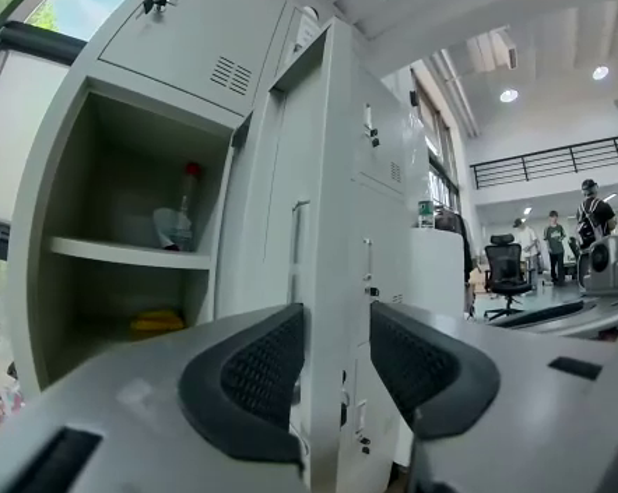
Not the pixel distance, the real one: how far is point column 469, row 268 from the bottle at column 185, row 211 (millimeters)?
2769
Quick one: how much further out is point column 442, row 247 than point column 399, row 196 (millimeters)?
117
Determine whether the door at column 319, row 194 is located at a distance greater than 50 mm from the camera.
Yes
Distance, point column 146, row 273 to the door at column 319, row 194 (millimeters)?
645
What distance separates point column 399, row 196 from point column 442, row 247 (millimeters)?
331
